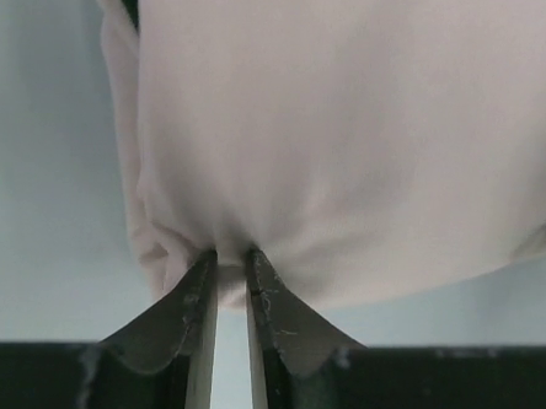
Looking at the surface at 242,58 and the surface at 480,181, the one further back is the surface at 480,181.
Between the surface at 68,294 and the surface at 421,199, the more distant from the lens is the surface at 421,199.
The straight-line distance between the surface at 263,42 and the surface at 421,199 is 8 cm.
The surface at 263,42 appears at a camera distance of 13 cm.
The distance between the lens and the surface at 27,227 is 14 cm.
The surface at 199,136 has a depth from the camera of 14 cm.
